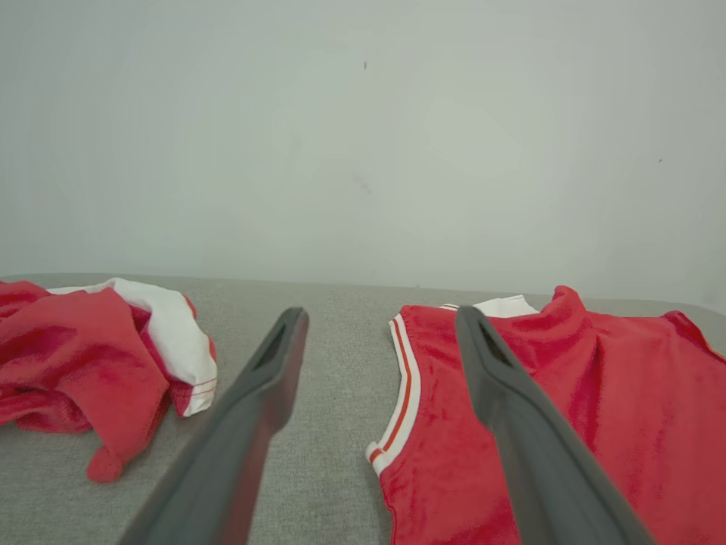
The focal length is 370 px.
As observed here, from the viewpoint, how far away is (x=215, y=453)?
0.064 m

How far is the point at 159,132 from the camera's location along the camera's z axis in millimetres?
503

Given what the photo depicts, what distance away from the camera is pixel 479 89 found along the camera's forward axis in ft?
1.816

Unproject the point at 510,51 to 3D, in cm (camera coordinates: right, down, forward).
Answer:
(21.5, -32.0, 53.8)

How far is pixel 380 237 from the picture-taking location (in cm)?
62.3

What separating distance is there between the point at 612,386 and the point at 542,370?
53 mm

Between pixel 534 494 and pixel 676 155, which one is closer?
pixel 534 494

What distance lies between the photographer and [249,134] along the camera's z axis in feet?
1.721

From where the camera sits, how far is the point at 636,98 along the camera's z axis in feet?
1.965

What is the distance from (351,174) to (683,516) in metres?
0.517

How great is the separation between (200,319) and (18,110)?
16.12 inches

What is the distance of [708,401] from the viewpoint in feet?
1.002

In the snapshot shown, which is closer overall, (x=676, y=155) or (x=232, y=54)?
(x=232, y=54)

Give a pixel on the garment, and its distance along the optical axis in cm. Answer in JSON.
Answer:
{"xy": [644, 424], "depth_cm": 25.9}

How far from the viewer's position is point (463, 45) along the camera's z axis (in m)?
0.524

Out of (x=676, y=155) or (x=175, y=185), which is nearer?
(x=175, y=185)

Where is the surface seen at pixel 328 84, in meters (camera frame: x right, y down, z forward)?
(-0.046, -0.257, 0.517)

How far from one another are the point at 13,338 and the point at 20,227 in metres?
0.469
